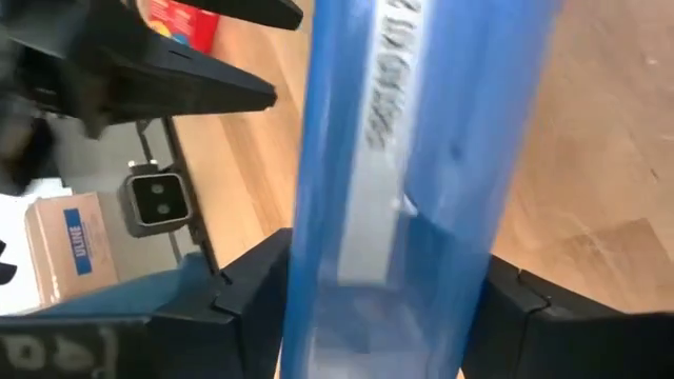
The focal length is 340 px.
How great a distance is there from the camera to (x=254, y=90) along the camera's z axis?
0.474 ft

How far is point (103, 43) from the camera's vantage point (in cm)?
10.7

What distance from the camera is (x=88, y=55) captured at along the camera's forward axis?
104mm

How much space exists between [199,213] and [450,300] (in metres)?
0.276

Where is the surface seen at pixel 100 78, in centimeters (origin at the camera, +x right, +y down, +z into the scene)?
(-7.7, -3.6, 11.2)

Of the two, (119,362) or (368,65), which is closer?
(119,362)

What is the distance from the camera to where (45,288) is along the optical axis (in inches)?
92.81

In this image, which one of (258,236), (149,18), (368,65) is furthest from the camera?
(149,18)

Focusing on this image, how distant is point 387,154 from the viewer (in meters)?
0.060

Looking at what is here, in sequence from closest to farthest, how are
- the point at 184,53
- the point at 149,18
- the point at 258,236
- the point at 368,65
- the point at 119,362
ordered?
1. the point at 119,362
2. the point at 368,65
3. the point at 184,53
4. the point at 258,236
5. the point at 149,18

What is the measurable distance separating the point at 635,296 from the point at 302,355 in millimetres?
136

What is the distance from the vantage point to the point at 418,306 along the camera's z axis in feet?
0.219

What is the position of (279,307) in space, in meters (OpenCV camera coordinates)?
(-0.014, 0.030, 0.085)

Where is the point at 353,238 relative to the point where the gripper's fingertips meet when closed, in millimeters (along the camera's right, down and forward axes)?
(-7, -9, -46)

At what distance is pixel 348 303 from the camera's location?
0.066m

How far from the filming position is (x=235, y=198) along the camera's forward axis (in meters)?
0.273

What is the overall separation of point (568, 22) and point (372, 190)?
0.435ft

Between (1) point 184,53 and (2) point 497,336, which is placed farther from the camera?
(1) point 184,53

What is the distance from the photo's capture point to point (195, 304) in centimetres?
6.1

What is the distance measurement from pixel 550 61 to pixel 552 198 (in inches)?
2.24

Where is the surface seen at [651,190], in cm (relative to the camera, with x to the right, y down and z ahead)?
(11.6, 0.1, 12.5)

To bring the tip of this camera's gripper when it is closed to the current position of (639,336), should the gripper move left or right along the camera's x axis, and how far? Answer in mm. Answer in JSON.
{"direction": "right", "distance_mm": 26}

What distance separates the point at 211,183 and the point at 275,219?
81 millimetres

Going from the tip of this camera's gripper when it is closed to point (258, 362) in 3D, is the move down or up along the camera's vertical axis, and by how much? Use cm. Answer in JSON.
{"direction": "down", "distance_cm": 1.8}

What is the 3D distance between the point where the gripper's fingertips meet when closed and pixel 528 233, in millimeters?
86

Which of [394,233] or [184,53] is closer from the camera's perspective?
[394,233]

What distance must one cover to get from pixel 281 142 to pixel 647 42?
0.190 meters
